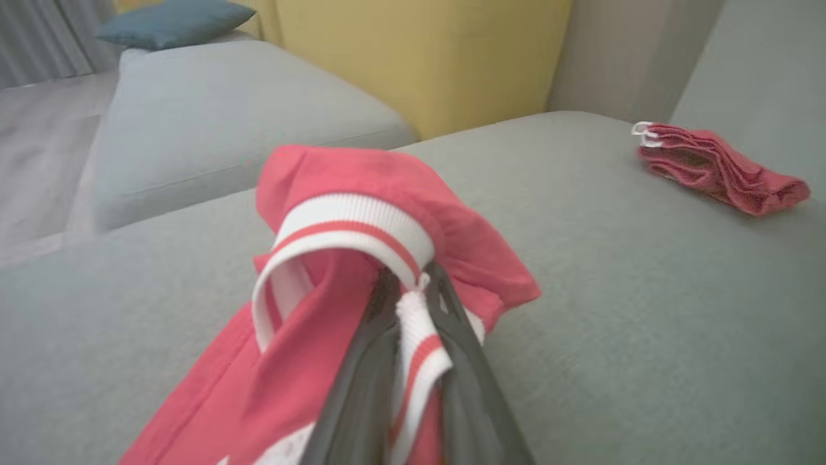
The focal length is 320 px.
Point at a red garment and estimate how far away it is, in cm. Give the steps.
Position in the image: (686, 155)
Edge pixels: (707, 193), (728, 145)
Apparent size = sqrt((728 - 707)**2 + (193 - 145)**2) = 52 px
Physical size ~ 5.4 cm
Distance = focal length * physical size / apparent size = 320 * 5.4 / 52 = 33.2 cm
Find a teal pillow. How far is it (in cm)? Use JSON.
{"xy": [179, 23], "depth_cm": 117.1}
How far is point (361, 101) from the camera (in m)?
0.68
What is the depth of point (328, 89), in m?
0.72
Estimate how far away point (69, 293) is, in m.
0.24
